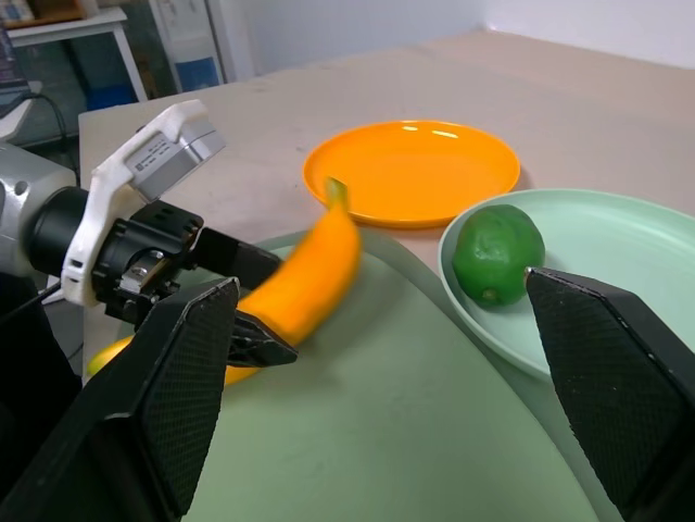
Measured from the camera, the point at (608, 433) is 71 millimetres away.
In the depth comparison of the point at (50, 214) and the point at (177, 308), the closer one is the point at (177, 308).
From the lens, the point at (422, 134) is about 465 millimetres away.
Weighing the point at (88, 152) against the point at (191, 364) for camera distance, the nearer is the point at (191, 364).
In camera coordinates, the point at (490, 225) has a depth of 254 millimetres.
